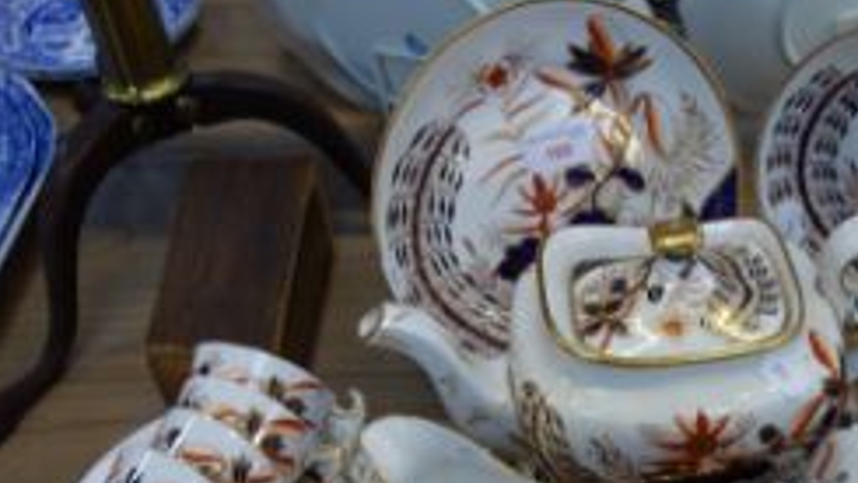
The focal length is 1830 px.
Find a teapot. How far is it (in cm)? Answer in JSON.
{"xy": [670, 355], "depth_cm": 72.8}
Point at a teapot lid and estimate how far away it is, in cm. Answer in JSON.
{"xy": [670, 292], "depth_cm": 74.3}
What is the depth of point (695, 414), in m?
0.730
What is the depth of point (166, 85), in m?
0.916
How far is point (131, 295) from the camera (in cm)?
96.0
